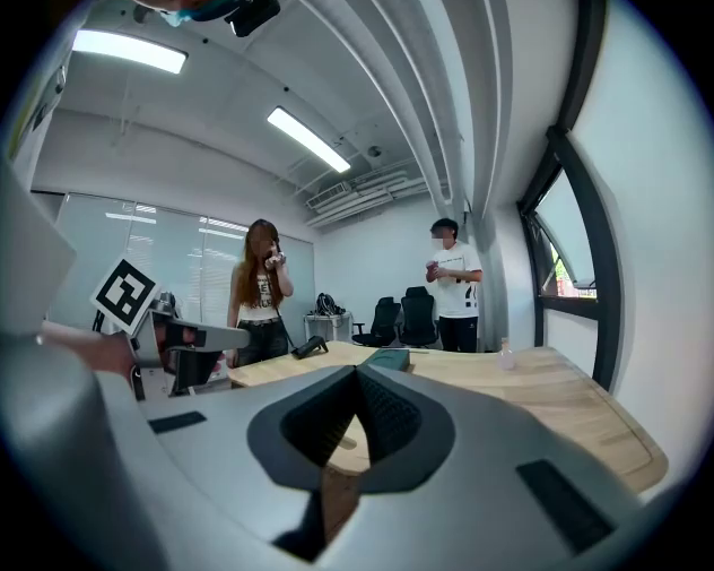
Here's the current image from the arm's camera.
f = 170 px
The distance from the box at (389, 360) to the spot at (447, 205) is 239.5 cm.
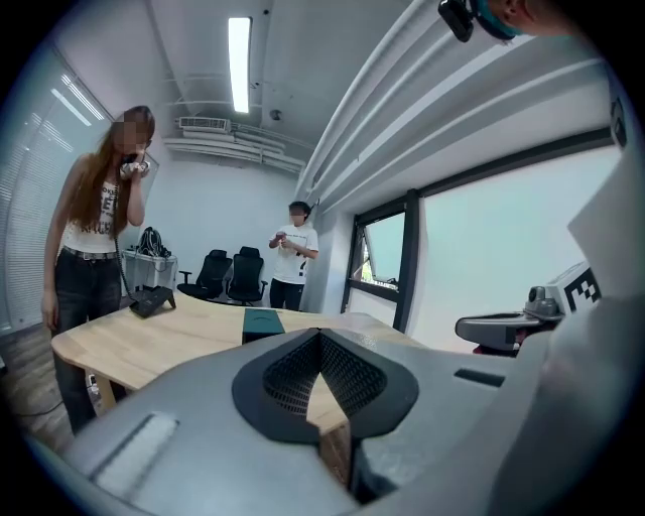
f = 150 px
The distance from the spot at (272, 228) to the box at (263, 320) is 246.8 cm.
